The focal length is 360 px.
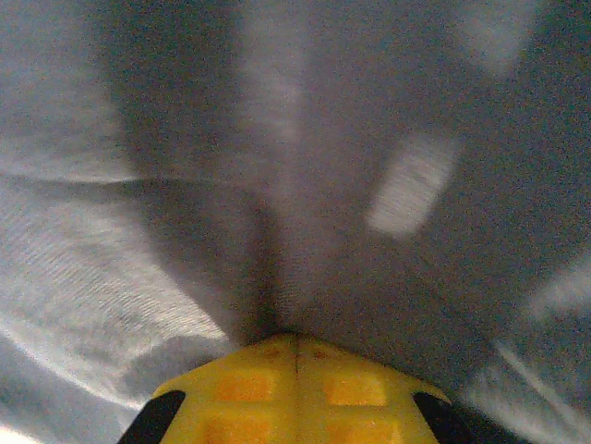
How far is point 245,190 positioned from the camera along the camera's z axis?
0.074 metres

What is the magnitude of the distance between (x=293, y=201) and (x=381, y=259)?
0.069 feet

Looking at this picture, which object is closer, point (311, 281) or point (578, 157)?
point (578, 157)

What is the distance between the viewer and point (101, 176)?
0.077 m

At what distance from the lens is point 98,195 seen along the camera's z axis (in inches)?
3.11

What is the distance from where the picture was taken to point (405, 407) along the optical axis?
0.060 m

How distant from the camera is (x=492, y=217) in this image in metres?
0.061

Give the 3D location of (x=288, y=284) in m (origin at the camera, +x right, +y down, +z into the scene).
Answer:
(-0.001, 0.014, 0.083)

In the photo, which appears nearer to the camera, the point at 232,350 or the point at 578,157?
the point at 578,157

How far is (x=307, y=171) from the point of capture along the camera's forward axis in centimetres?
6.9

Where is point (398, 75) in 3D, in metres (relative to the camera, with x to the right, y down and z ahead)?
(0.016, -0.023, 0.056)

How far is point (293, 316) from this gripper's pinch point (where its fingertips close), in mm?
13

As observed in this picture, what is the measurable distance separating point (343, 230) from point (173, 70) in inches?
1.71

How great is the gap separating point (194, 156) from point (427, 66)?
4.5 centimetres

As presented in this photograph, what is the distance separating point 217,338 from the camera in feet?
0.296

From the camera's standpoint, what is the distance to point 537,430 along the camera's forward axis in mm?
81

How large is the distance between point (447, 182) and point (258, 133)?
0.035m

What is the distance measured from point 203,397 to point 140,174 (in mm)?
45

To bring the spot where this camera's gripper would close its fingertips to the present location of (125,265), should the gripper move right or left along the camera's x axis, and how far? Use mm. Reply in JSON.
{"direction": "left", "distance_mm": 42}

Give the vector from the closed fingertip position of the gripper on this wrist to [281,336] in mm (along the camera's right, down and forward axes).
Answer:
(-4, -6, -7)

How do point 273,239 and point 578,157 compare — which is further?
point 273,239

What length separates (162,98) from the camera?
67 millimetres

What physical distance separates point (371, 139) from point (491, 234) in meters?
0.027

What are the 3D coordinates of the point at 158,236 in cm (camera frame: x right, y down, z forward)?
(-3.0, 0.3, 8.1)
